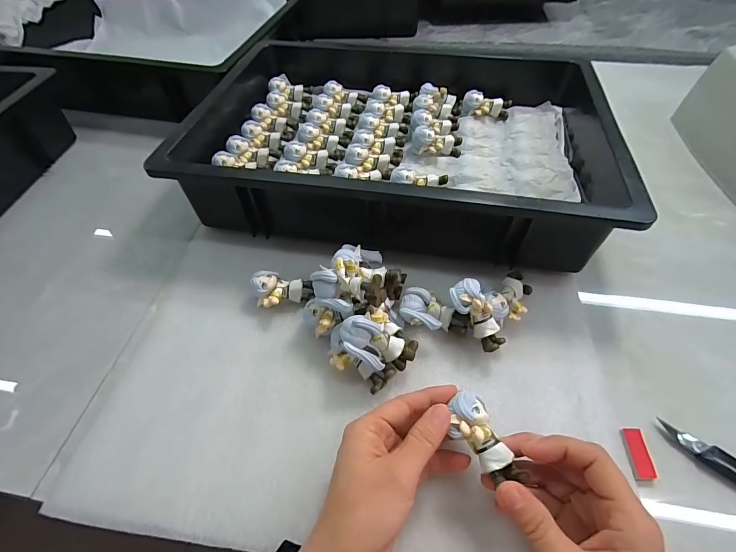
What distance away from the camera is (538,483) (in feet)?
0.801

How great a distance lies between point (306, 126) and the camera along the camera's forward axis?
448mm

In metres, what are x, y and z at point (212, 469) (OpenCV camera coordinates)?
(-0.115, 0.143, 0.273)

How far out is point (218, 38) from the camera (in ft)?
2.284

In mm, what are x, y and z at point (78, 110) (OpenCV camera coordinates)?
(-419, -240, 533)

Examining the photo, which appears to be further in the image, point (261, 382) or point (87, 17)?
point (87, 17)

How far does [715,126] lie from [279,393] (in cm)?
62.3

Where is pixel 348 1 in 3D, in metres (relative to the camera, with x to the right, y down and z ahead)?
(-0.036, -0.514, 0.690)

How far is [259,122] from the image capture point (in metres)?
0.467

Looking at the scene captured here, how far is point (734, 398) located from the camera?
298 millimetres

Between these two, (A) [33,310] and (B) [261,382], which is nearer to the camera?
(B) [261,382]

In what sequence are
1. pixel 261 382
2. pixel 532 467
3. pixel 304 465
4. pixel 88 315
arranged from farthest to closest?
pixel 88 315 > pixel 261 382 > pixel 304 465 > pixel 532 467

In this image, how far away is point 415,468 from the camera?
0.217 metres

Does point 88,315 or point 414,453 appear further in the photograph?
point 88,315

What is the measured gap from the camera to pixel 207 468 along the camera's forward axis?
274mm

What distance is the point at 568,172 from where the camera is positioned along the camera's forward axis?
1.325 feet

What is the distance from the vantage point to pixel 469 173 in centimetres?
41.8

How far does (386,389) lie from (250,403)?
112 millimetres

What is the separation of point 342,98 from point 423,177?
206 mm

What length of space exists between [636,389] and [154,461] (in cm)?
38.6

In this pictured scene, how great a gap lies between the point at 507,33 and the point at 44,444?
94.5 centimetres

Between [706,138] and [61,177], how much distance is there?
0.855 meters

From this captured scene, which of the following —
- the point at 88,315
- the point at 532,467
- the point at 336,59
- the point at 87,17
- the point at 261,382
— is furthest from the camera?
the point at 87,17
